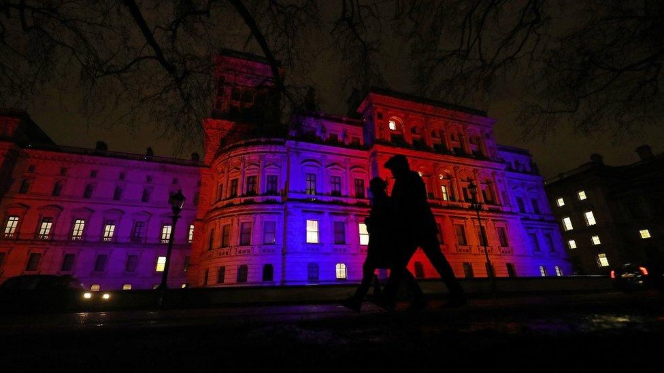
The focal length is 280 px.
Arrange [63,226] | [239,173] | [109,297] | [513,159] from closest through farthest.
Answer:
1. [109,297]
2. [239,173]
3. [63,226]
4. [513,159]

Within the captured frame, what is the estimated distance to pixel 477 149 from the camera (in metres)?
33.1

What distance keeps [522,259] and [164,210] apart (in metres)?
40.6

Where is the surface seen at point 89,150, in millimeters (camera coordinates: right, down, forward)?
(-29796, -4430, 34344)

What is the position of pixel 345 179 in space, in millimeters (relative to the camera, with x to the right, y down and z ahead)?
(1354, -661, 27141)

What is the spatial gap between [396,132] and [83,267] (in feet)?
120

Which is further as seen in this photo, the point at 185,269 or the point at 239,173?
the point at 185,269

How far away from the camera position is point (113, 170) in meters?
34.5

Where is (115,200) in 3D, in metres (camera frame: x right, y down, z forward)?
(-26.01, 1.64, 33.66)

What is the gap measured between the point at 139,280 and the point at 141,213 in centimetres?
784

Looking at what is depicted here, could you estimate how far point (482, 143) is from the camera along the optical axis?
109 feet

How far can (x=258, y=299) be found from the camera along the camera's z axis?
43.1ft

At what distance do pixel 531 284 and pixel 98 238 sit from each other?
41347 mm

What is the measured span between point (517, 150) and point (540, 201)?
7341 millimetres

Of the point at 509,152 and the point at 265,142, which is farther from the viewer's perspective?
the point at 509,152

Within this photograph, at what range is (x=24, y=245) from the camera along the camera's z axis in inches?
1148

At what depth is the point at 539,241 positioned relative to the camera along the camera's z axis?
32.3 metres

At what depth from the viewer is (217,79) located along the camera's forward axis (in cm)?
690

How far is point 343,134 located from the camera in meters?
29.8

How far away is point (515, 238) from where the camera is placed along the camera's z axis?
28.9 m

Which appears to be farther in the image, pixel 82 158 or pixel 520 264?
pixel 82 158

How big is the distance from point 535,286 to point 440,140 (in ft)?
58.9

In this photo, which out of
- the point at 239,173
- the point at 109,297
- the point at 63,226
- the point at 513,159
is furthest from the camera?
the point at 513,159
